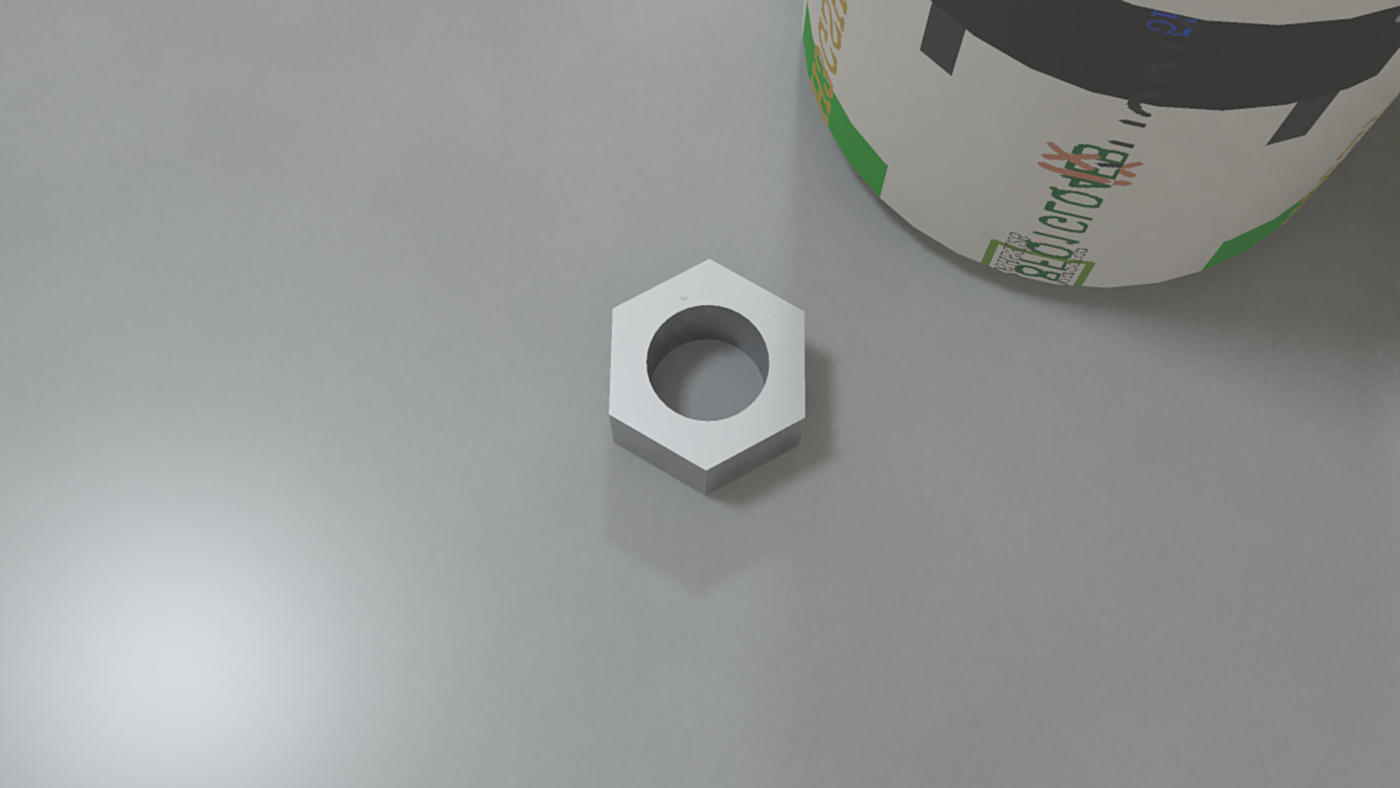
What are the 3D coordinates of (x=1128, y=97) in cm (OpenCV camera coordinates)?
(4.7, -3.2, 17.6)

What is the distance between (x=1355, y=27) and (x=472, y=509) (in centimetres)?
12.5

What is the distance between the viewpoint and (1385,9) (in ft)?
0.524

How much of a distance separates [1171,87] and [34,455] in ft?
0.515

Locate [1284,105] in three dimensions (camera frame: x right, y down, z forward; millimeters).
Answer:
(64, -31, 176)

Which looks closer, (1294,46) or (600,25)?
(1294,46)

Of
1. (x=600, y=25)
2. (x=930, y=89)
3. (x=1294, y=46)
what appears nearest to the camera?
(x=1294, y=46)

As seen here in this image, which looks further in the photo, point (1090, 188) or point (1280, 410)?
point (1280, 410)

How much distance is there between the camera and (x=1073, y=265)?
8.62 inches

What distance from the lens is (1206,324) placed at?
0.230 metres

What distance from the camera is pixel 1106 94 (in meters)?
0.176

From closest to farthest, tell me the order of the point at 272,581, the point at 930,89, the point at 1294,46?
1. the point at 1294,46
2. the point at 930,89
3. the point at 272,581

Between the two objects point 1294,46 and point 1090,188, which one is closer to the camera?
point 1294,46

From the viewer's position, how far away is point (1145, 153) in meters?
0.187

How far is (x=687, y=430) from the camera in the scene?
21.1cm

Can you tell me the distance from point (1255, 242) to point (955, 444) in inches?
1.99

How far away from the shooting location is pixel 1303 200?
0.724 feet

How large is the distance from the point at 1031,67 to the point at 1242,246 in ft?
0.205

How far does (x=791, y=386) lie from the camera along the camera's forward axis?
213mm

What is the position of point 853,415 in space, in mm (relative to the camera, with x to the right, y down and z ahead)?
(21, 3, 226)

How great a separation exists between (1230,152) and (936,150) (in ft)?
0.120

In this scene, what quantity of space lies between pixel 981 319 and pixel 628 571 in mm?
62

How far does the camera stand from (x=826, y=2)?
212mm
